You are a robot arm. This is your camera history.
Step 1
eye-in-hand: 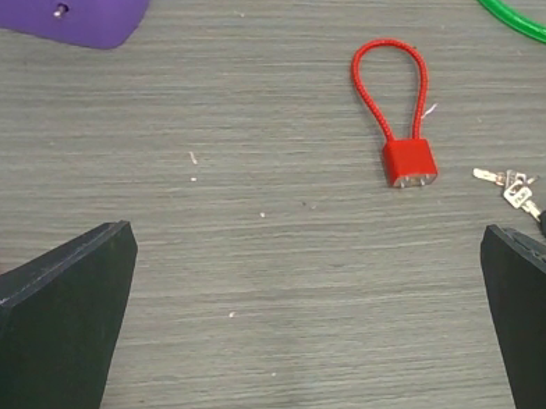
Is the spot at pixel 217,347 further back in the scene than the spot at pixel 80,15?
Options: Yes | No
No
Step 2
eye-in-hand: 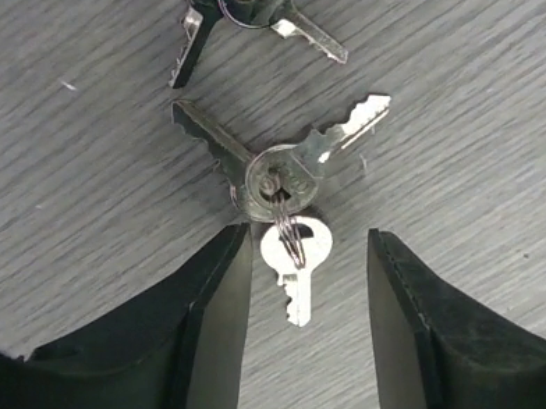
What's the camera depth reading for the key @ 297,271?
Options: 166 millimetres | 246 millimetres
166 millimetres
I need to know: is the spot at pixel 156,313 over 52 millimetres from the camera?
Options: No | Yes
Yes
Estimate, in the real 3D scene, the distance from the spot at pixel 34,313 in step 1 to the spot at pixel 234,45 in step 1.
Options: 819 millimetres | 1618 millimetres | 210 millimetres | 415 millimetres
415 millimetres
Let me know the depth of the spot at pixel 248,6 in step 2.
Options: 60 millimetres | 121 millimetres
121 millimetres
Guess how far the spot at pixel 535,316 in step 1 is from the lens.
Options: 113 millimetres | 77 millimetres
113 millimetres
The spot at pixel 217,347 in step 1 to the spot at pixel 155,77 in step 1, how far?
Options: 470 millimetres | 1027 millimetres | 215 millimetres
215 millimetres
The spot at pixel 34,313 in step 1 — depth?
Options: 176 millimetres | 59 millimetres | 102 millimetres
102 millimetres
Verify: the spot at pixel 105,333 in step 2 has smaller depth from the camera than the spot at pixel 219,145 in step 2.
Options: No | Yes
Yes
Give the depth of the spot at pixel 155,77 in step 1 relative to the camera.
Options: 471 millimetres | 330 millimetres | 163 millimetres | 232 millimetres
471 millimetres
